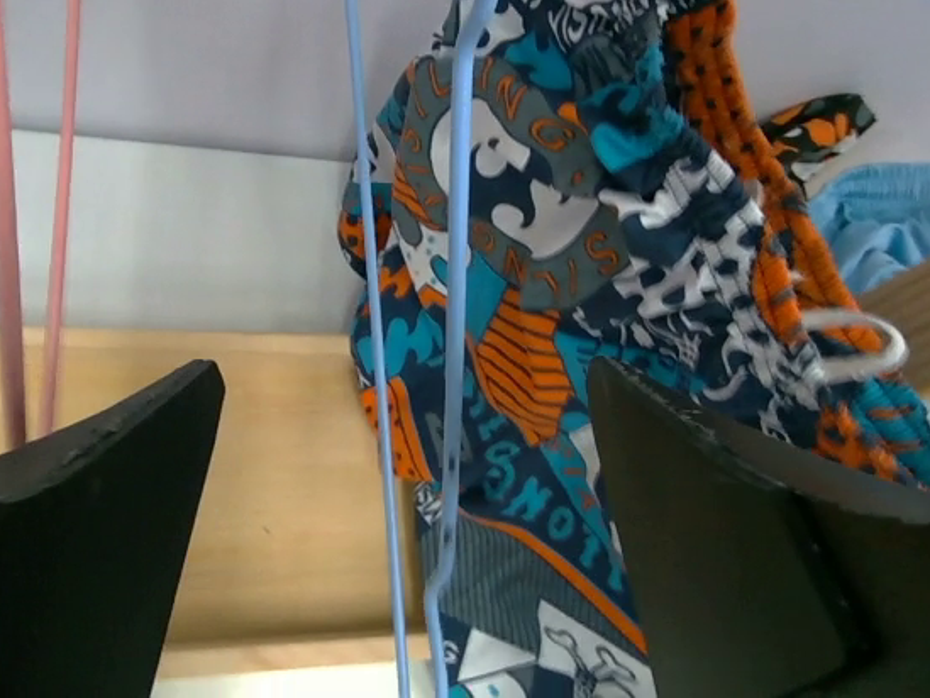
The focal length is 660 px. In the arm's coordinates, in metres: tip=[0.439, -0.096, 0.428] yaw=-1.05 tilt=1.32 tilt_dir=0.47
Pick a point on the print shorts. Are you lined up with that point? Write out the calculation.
Print shorts: at (608, 260)
Going straight down, the gripper lands at: (321, 545)
Error right in the picture ≈ 0.100 m
Error up in the picture ≈ 0.088 m
Picture right, in the arm's axes = (cos(yaw), sin(yaw)) = (cos(-1.05), sin(-1.05)) = (0.498, -0.867)
Picture up, in the arm's axes = (-sin(yaw), cos(yaw)) = (0.867, 0.498)
Move = error right × picture right + error up × picture up = 0.100 × (0.498, -0.867) + 0.088 × (0.867, 0.498) = (0.126, -0.043) m
New position = tip + move = (0.439, -0.096) + (0.126, -0.043) = (0.565, -0.139) m
Distance to move = √(0.126² + (-0.043)²) = 0.133 m
Lined up (within 0.02 m)? 0.133 ≥ 0.02, so no
